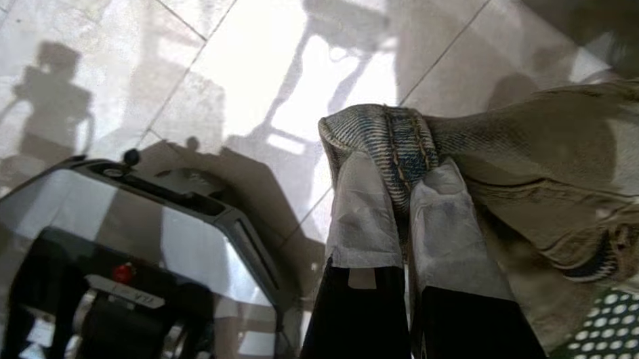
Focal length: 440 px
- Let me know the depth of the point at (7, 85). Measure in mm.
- 908mm
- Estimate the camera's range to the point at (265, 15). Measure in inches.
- 30.2in
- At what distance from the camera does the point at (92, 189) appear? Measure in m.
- 0.622m
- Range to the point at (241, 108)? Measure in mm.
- 817mm
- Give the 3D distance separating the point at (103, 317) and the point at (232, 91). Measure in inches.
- 16.7in
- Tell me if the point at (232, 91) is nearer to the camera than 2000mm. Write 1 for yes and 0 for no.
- 1
